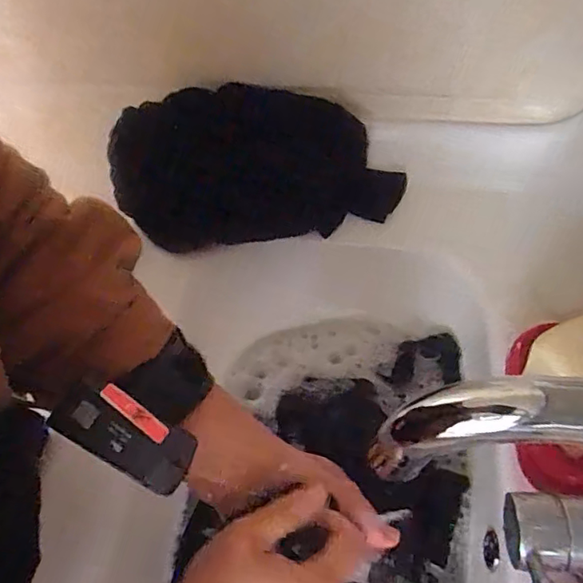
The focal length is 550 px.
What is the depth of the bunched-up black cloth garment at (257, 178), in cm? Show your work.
Endpoints: (119, 208), (405, 174)
True size ≈ 28.5 cm
Apparent size = sqrt((405 - 119)^2 + (208 - 174)^2) = 288 px
Distance = focal length * true size / apparent size = 550 * 28.5 / 288 = 54.4 cm
